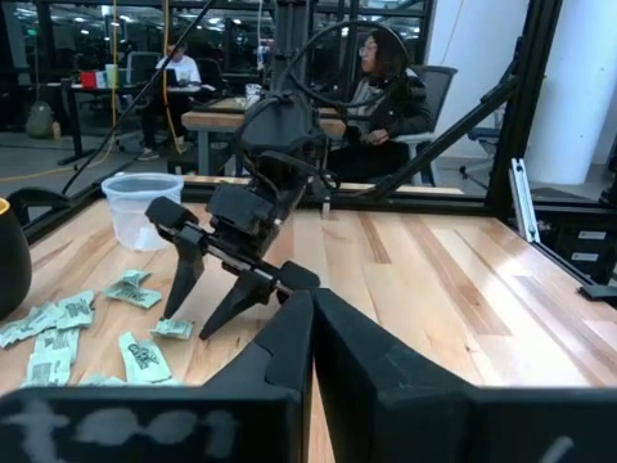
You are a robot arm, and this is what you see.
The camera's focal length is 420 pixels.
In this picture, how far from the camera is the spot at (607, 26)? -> Somewhere near 4.04 metres.
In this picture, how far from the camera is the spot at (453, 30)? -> Somewhere near 4.37 metres.
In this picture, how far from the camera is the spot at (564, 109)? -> Somewhere near 4.33 metres.
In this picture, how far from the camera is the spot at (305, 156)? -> Somewhere near 0.40 metres.
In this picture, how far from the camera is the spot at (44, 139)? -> Somewhere near 4.39 metres.
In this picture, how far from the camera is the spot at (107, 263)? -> Somewhere near 0.51 metres.
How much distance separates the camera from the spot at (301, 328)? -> Depth: 0.08 metres.
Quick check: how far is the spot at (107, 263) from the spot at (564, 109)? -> It's about 4.90 metres.
